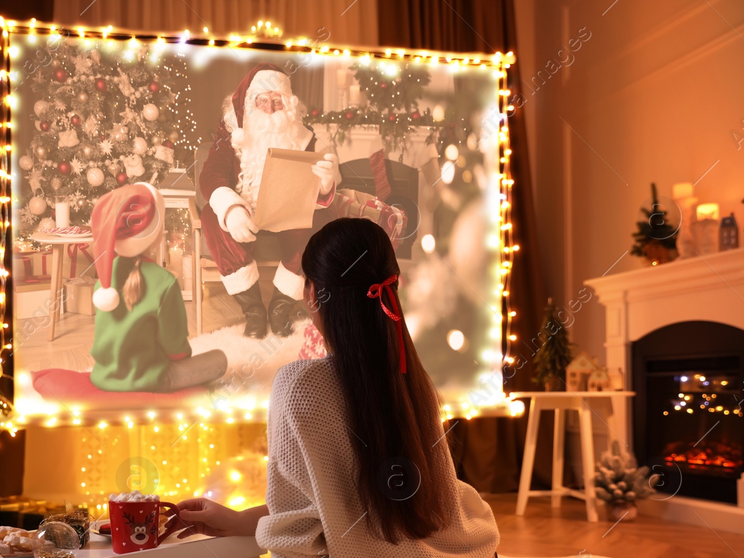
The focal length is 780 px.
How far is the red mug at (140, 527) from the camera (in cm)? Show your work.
Endpoints: (110, 521), (181, 521)
Physical span ≈ 13.8 cm
Span in pixels = 181 - 110 = 71 px
Distance from the camera = focal length × physical span / span in pixels = 780 × 13.8 / 71 = 151.6 cm
